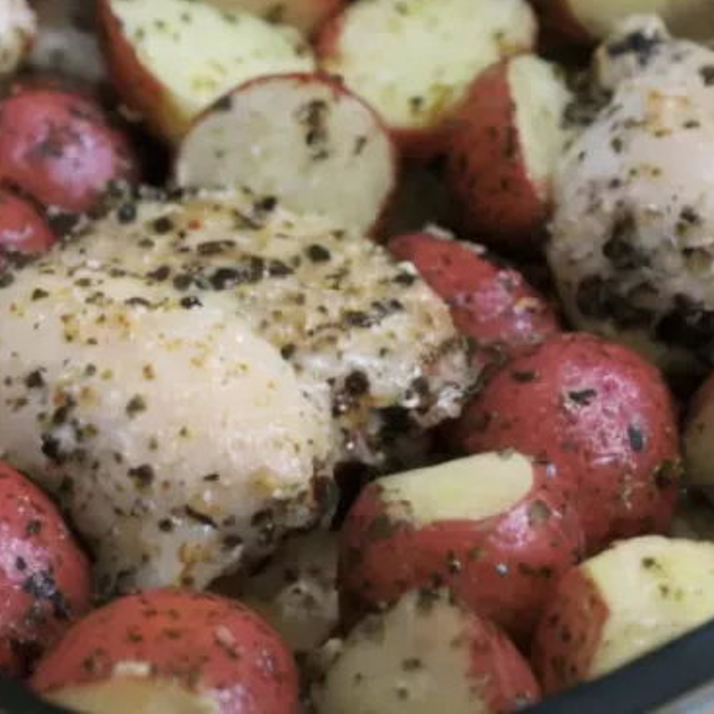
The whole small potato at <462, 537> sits 14.5 in from the camera.
